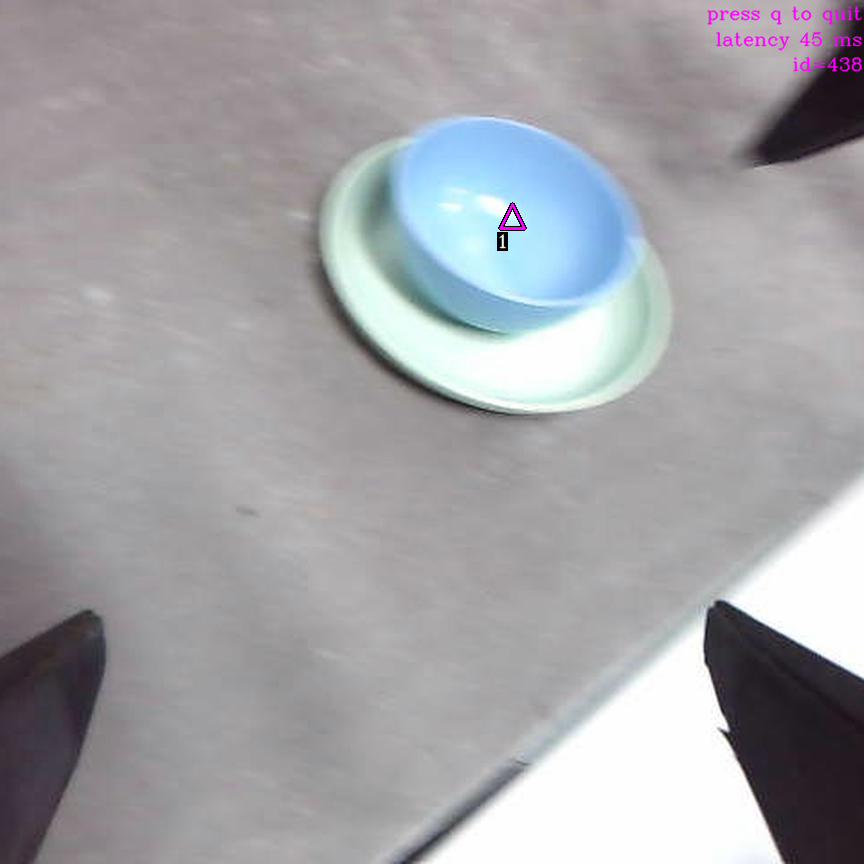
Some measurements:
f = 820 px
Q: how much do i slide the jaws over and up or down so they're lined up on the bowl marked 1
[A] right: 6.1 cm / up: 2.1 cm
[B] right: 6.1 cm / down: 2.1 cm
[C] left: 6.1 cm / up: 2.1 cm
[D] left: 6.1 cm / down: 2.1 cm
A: [A]
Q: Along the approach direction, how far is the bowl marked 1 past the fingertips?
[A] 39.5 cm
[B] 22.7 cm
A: [A]
